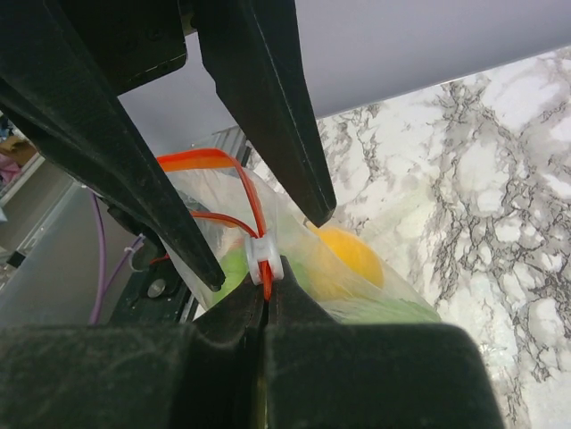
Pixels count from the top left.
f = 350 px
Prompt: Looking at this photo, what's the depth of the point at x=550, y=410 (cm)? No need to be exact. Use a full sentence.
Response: From the viewpoint of this photo, the point at x=550, y=410 is 24 centimeters away.

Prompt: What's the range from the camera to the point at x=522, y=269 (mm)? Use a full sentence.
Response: Seen from the camera, the point at x=522, y=269 lies at a depth of 309 millimeters.

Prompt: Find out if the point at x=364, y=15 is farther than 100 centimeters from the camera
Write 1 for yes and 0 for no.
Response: 0

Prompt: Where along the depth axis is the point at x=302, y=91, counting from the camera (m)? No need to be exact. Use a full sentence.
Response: The range from the camera to the point at x=302, y=91 is 0.09 meters.

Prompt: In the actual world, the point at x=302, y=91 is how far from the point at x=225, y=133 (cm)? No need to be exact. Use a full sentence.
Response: In the real scene, the point at x=302, y=91 and the point at x=225, y=133 are separated by 68 centimeters, point to point.

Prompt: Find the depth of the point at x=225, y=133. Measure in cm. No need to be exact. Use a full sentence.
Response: Relative to the camera, the point at x=225, y=133 sits at a depth of 74 centimeters.

